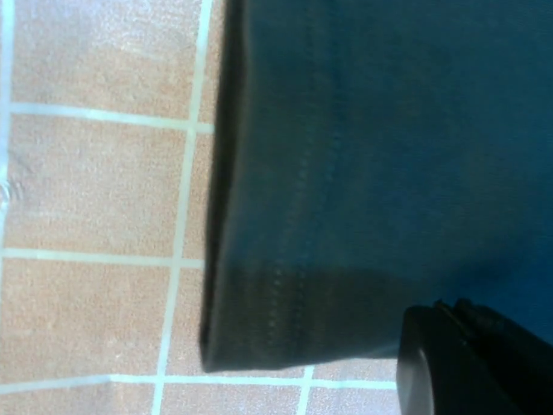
Prompt: Check whether point (309, 235) lies at a greater depth than point (140, 322).
(A) Yes (B) No
Response: (B) No

Prompt: What is the distance between the camera and point (458, 225)?
(A) 14 centimeters (B) 19 centimeters
Response: (A) 14 centimeters

Prompt: the depth at point (52, 395)?
(A) 16 centimeters (B) 7 centimeters
Response: (A) 16 centimeters

Prompt: Would you say point (211, 138) sits under 27 centimeters away from the camera?
(A) Yes (B) No
Response: (A) Yes

Prompt: Distance of point (202, 221) from camera < 30 centimeters?
(A) Yes (B) No
Response: (A) Yes

